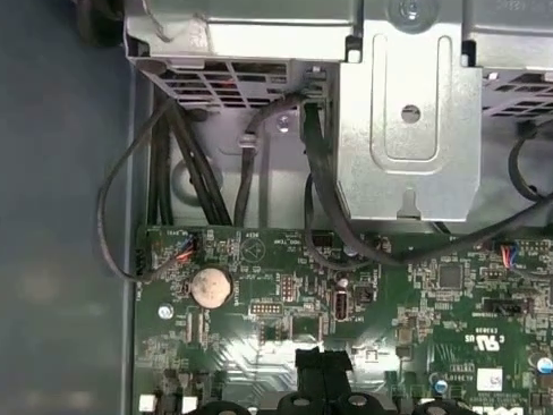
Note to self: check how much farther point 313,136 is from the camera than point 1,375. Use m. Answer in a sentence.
Subtracting the depth of point 1,375 from that of point 313,136 gives 0.032 meters.
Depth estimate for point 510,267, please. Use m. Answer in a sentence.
The distance between the camera and point 510,267 comes out to 0.213 meters.
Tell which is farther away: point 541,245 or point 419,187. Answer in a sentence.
For point 541,245 versus point 419,187, the deeper object is point 541,245.
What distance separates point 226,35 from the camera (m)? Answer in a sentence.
Point 226,35 has a depth from the camera of 0.153 meters.
